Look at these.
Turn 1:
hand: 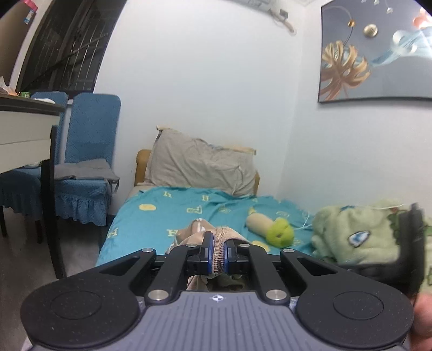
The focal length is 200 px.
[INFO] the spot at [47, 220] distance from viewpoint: 594 millimetres
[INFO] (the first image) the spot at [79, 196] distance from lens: 844 millimetres
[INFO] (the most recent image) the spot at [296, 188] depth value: 1415 millimetres
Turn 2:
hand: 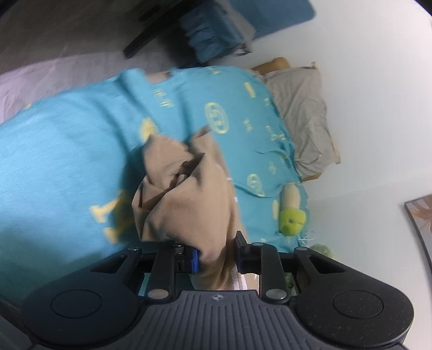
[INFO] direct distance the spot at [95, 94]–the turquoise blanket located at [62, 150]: 88 millimetres
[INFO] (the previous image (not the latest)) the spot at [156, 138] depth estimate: 1274 millimetres
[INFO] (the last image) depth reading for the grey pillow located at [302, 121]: 1024 millimetres
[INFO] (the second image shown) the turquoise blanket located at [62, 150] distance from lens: 145 millimetres
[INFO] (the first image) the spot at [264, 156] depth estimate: 1513 millimetres
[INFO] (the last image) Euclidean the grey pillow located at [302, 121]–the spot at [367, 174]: 758 millimetres
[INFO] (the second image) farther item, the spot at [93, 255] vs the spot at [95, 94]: the spot at [95, 94]
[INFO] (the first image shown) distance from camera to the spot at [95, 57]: 1048 millimetres
